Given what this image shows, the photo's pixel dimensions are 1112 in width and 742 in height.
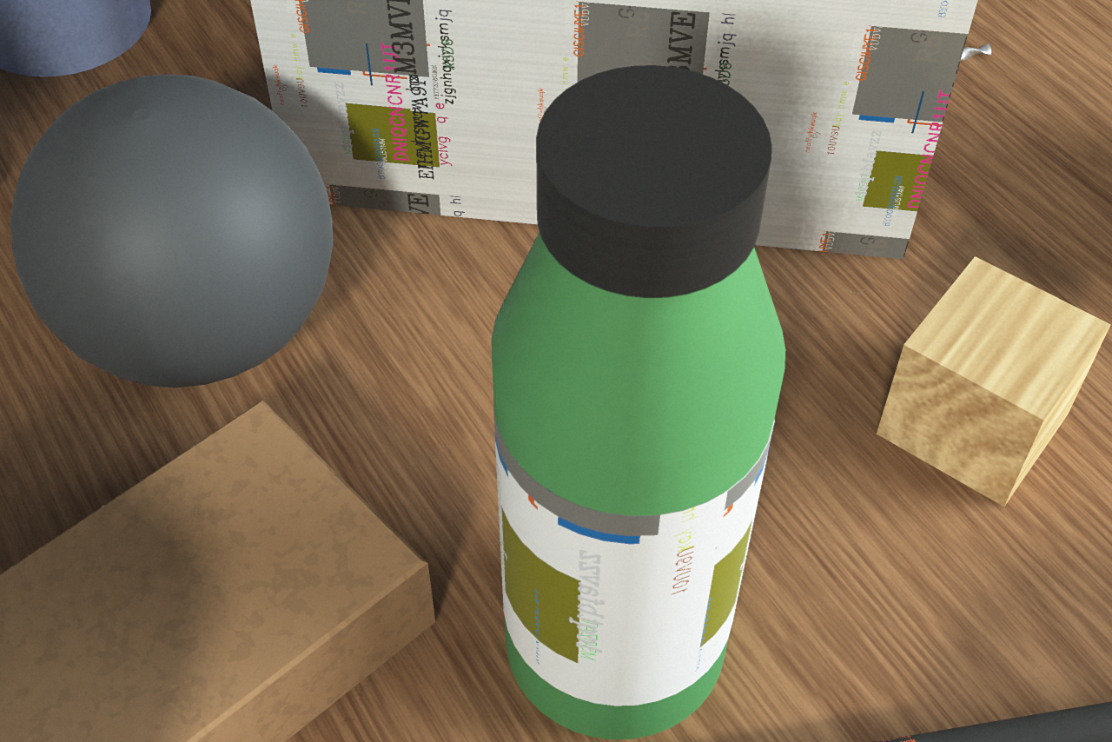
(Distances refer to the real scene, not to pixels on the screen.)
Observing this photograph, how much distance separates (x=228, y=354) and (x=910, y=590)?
0.148m

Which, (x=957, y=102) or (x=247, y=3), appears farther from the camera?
(x=247, y=3)

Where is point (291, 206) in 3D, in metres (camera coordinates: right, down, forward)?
(-0.054, -0.033, 0.290)

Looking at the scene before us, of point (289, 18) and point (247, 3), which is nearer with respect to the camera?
point (289, 18)

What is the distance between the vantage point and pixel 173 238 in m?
0.276

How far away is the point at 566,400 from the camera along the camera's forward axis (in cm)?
19.8

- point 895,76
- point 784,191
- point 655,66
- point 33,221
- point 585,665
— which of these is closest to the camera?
point 655,66

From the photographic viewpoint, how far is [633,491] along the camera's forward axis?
0.205 m

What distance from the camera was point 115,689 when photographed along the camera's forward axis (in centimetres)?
25.1

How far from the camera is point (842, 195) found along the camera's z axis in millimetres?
335

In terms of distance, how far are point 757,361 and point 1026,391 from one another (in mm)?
107

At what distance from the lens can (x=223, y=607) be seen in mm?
261

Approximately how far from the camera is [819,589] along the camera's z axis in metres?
0.292

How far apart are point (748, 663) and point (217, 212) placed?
137 mm

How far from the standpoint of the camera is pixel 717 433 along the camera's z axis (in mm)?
200

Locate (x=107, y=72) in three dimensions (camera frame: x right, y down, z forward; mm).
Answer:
(-123, -82, 391)

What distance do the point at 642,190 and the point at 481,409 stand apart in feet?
0.492
